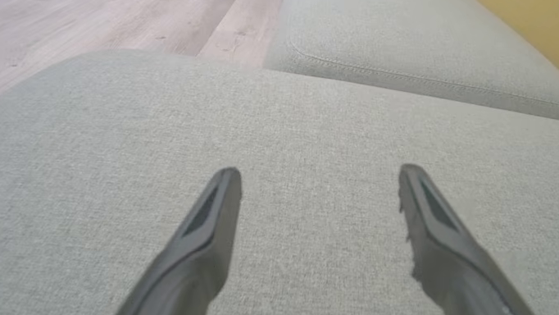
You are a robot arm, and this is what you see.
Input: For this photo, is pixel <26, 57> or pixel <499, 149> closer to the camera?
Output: pixel <499, 149>
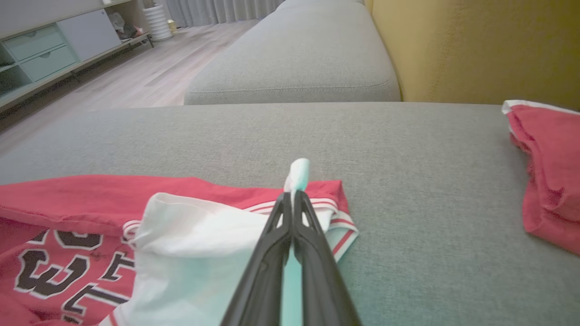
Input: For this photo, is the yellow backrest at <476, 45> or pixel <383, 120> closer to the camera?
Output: pixel <383, 120>
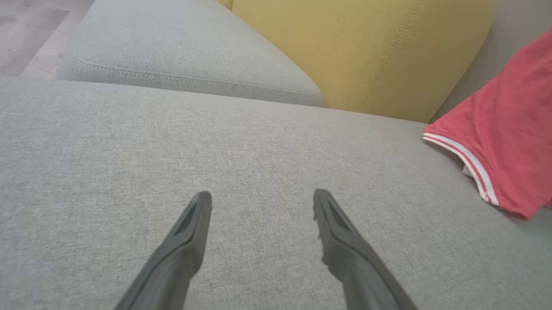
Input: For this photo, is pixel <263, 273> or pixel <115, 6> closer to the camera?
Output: pixel <263, 273>
